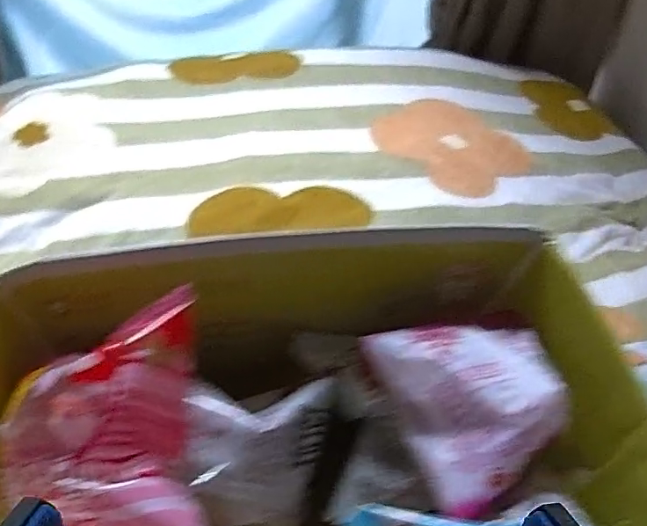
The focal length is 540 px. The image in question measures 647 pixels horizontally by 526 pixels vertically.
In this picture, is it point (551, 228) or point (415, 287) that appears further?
point (551, 228)

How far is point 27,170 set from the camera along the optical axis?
71.9 cm

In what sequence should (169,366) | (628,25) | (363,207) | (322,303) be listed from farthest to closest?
(628,25), (363,207), (322,303), (169,366)

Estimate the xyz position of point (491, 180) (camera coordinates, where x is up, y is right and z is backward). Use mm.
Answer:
(131, 255, -793)

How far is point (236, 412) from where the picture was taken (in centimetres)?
20.7

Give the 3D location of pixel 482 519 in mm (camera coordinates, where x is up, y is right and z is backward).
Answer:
(-93, 61, -180)

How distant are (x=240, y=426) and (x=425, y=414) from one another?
7.6 cm

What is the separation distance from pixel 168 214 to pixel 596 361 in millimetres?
574

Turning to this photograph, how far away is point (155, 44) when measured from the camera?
1.090 m

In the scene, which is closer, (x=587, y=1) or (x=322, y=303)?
(x=322, y=303)

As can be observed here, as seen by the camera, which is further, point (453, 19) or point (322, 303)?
point (453, 19)

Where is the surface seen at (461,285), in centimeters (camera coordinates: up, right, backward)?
(-1.0, 7.0, -26.8)

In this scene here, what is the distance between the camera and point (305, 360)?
10.13 inches

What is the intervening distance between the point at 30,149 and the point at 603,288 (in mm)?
843

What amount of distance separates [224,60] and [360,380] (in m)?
0.862

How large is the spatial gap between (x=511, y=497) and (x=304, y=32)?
1180 millimetres

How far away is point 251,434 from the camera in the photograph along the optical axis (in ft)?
0.663

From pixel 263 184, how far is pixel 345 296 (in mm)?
495

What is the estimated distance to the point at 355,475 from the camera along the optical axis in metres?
0.232

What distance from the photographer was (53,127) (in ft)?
2.557

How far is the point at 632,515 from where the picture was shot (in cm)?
18.9

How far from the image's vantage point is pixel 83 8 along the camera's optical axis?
0.986 meters

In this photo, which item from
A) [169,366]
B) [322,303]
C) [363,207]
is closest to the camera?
[169,366]
